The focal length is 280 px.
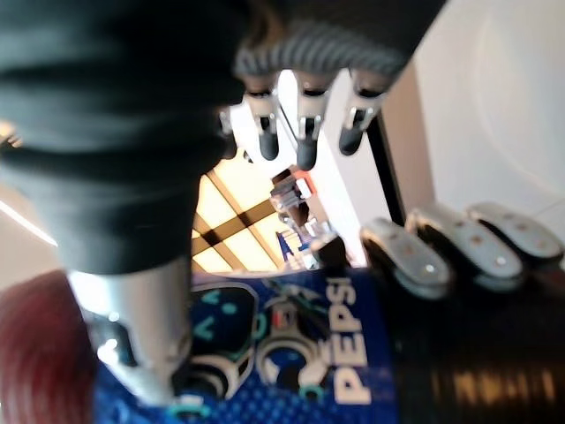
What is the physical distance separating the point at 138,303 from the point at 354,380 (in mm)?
64

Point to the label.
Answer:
(291, 354)

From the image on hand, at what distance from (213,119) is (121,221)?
2.8 cm

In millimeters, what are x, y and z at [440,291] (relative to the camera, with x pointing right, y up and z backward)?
(54, -21, -88)

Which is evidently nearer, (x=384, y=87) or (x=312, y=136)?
(x=384, y=87)

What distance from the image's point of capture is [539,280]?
9.4cm

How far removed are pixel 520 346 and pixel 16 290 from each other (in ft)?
0.548

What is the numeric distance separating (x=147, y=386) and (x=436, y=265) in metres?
0.095

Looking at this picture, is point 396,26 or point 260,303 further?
point 260,303

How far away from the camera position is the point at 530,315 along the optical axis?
85 mm

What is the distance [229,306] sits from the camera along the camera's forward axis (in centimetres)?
10.0

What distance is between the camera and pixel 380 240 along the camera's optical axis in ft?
0.346

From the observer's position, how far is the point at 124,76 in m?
0.046

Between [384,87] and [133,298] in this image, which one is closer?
[133,298]

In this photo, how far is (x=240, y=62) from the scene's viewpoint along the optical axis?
0.077 meters

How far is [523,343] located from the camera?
80mm

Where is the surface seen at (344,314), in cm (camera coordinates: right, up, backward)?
(2.6, -3.0, -9.5)

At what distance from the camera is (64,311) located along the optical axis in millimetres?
97
